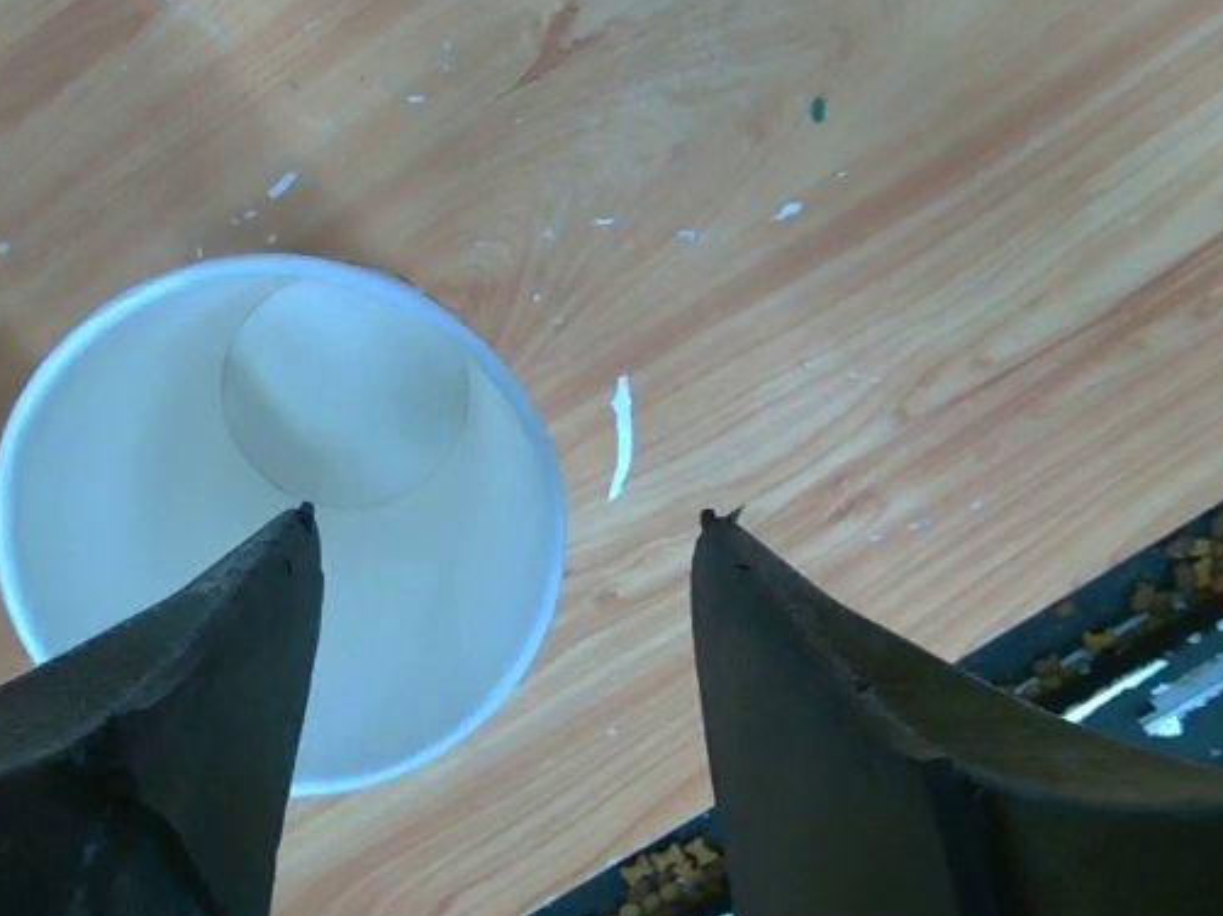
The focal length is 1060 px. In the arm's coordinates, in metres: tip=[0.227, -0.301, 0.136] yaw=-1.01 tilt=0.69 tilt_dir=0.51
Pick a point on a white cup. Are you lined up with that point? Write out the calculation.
White cup: pixel (271, 381)
Going straight down, the gripper lands at: (497, 476)
Error right in the image ≈ -0.053 m
Error up in the image ≈ 0.002 m
Image right, in the arm's axes = (cos(yaw), sin(yaw)) = (cos(-1.01), sin(-1.01)) = (0.532, -0.847)
Image up, in the arm's axes = (-sin(yaw), cos(yaw)) = (0.847, 0.532)
Move = error right × image right + error up × image up = -0.053 × (0.532, -0.847) + 0.002 × (0.847, 0.532) = (-0.027, 0.046) m
New position = tip + move = (0.227, -0.301) + (-0.027, 0.046) = (0.200, -0.255) m
Distance to move = √((-0.027)² + 0.046²) = 0.053 m
Lined up (within 0.02 m)? 0.053 ≥ 0.02, so no
